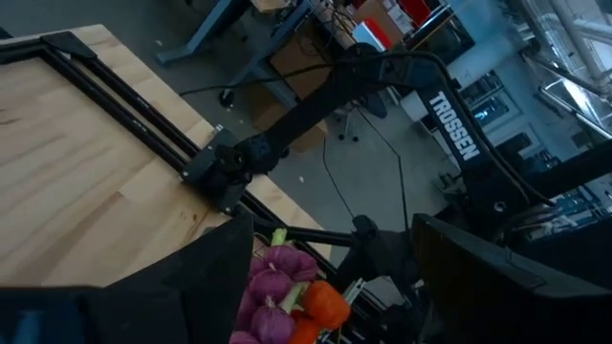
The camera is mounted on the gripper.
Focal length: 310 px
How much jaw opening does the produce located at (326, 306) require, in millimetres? I'd say 74mm.
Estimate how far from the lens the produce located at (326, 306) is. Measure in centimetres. Depth: 46.9cm.
